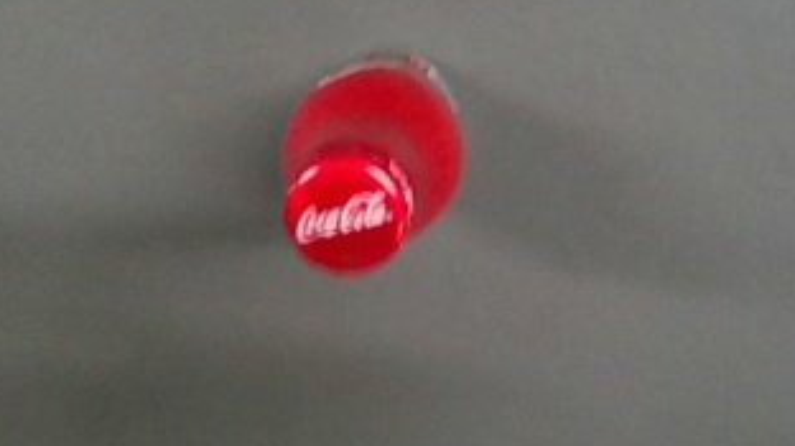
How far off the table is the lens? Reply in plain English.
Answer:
The lens's height over the table is 375 mm.
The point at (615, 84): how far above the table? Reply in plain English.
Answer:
Measured up from the table, the point at (615, 84) is at 0 mm.
